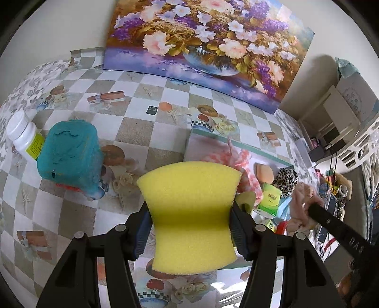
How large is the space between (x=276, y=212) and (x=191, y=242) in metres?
0.23

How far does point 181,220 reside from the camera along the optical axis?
9.5cm

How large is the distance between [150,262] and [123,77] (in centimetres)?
42.7

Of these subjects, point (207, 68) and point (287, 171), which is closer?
point (287, 171)

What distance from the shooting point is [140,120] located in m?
0.27

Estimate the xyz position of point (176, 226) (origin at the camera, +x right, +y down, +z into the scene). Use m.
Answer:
(-0.009, 0.044, 0.095)

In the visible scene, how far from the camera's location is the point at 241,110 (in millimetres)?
388

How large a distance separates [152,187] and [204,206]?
38 mm

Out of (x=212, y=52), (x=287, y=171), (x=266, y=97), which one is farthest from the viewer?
(x=266, y=97)

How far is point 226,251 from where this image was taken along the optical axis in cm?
10.0

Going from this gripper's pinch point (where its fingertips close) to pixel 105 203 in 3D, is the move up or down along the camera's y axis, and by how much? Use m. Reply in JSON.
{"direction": "down", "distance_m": 0.028}

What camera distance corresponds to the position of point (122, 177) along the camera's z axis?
217 mm

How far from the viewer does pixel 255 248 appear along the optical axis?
2.48 inches

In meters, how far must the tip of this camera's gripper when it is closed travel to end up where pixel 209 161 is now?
0.09

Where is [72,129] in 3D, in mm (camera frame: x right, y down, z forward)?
(-143, -41, 133)

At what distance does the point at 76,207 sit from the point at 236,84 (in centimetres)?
49.3

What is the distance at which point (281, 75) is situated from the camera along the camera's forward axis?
1.103ft

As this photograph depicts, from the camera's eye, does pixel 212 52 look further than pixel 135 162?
Yes

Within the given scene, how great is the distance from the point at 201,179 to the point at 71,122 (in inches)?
6.93

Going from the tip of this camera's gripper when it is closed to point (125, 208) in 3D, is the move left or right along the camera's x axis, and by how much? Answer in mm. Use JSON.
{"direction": "left", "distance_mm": 96}

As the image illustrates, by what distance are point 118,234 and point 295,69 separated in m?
0.59

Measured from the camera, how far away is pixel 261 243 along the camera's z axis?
0.06 m

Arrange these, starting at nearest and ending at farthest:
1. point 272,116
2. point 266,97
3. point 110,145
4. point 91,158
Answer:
1. point 91,158
2. point 110,145
3. point 266,97
4. point 272,116

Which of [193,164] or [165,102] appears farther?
[165,102]

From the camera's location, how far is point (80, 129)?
13.7 centimetres

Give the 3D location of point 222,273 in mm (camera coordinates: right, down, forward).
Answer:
(56, 187, 190)

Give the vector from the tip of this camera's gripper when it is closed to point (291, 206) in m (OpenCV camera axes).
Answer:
(0.125, 0.018, 0.007)
